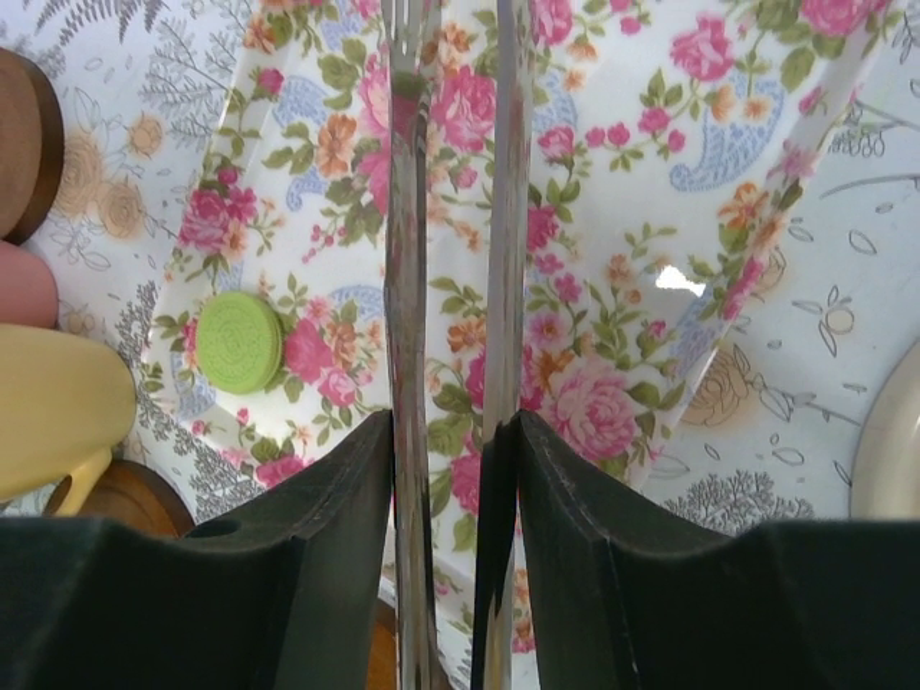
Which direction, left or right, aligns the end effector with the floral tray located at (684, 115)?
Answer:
right
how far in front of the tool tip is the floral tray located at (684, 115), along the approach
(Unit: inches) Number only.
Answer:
3.6
